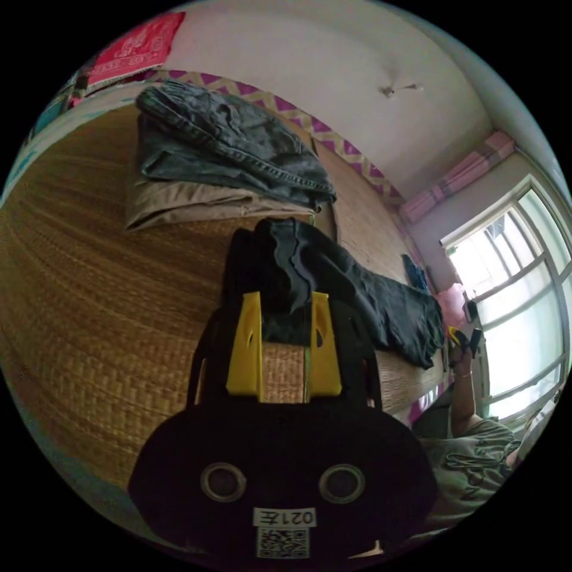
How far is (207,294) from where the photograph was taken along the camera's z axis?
9.26 inches

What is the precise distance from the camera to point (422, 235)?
1.862 metres

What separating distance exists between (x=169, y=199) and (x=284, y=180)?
23.0cm

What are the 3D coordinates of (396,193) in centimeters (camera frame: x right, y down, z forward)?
(167.2, -153.6, 203.9)

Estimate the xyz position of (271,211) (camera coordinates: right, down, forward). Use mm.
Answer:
(-44, -192, 376)

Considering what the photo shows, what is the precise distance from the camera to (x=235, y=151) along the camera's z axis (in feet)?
0.660

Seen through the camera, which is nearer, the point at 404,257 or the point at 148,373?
the point at 148,373

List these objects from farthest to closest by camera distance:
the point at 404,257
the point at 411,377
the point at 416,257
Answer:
the point at 416,257
the point at 404,257
the point at 411,377

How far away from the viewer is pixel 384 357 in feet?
1.479

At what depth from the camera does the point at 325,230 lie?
0.559m

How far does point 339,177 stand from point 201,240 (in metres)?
1.197

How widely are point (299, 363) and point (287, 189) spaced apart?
0.364 meters

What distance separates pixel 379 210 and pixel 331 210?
1014mm

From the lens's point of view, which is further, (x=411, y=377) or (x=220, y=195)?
(x=411, y=377)

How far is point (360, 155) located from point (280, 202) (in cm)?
227.1

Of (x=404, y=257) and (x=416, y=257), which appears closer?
(x=404, y=257)

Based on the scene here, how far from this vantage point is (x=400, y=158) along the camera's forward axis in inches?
62.02

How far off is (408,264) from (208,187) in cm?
125.2

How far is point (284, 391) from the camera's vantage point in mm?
238

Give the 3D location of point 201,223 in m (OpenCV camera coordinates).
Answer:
(-0.164, -0.128, 0.273)

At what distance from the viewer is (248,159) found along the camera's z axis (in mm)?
228

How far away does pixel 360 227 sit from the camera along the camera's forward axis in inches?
29.99

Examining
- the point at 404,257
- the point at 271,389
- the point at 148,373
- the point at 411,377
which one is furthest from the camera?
the point at 404,257
